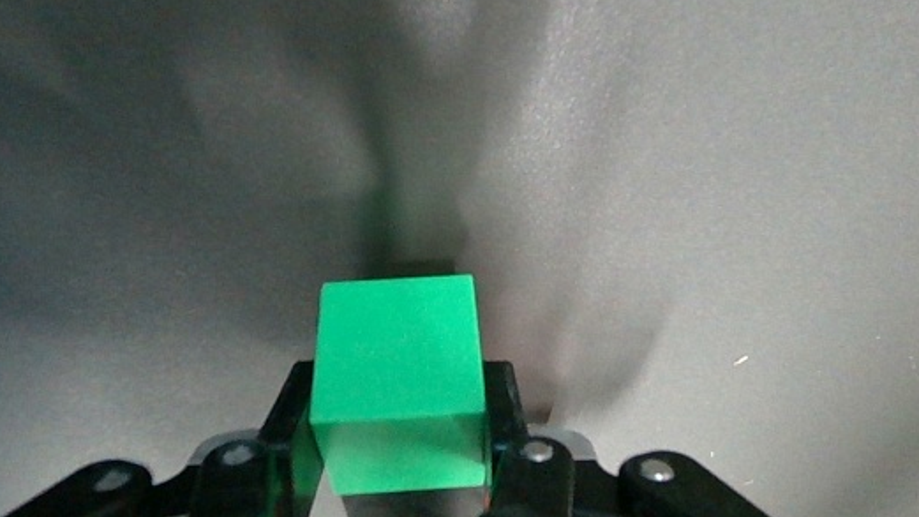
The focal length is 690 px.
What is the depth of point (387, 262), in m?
0.169
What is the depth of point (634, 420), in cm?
23.8
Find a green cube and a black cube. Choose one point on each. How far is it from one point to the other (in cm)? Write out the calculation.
Green cube: pixel (401, 376), depth ≈ 13.3 cm
Black cube: pixel (408, 512), depth ≈ 15.5 cm
Offset in the image plane ≈ 3.8 cm
Depth offset = 15.5 − 13.3 = 2.2 cm
Straight-line distance = √(offset in the image plane² + depth offset²) = √(3.8² + 2.2²) = 4.4 cm
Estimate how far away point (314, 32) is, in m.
0.126
